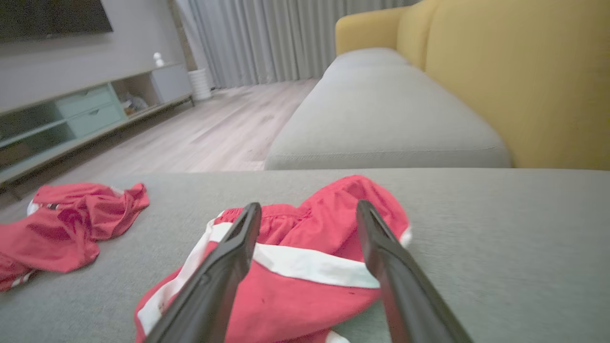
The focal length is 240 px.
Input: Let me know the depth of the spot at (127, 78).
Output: Estimated at 227.0 centimeters.
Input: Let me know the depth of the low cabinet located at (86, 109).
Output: Estimated at 172.7 centimeters.
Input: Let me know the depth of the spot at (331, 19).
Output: Estimated at 298.4 centimeters.
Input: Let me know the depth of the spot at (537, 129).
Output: Estimated at 43.5 centimeters.
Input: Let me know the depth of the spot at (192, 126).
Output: Estimated at 211.9 centimeters.
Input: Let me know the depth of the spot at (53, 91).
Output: Estimated at 175.8 centimeters.
